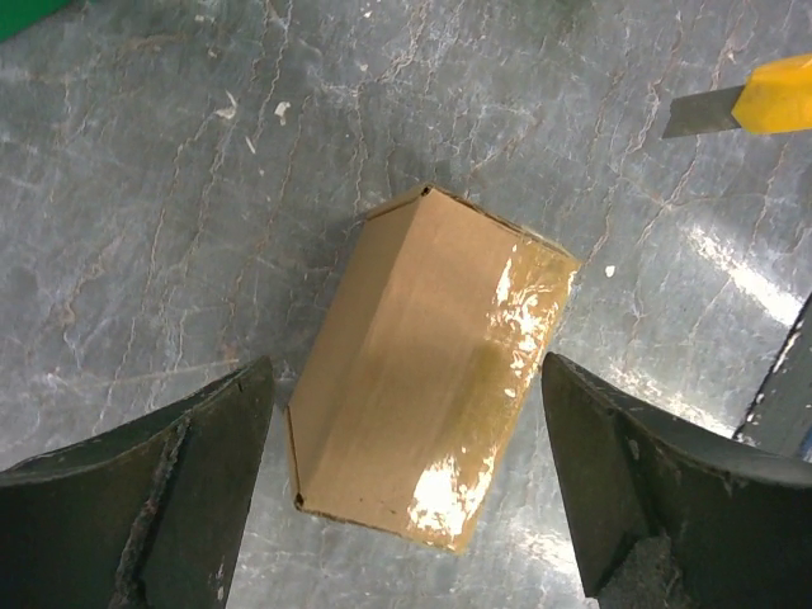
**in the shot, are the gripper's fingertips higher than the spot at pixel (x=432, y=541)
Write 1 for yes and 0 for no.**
1.

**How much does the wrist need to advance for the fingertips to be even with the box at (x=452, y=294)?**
Estimated 24 millimetres.

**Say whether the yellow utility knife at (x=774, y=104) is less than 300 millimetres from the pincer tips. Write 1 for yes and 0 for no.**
1

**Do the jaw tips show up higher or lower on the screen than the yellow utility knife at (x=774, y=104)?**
The jaw tips are lower in the photo.

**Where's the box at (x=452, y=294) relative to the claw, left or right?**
Looks like right.

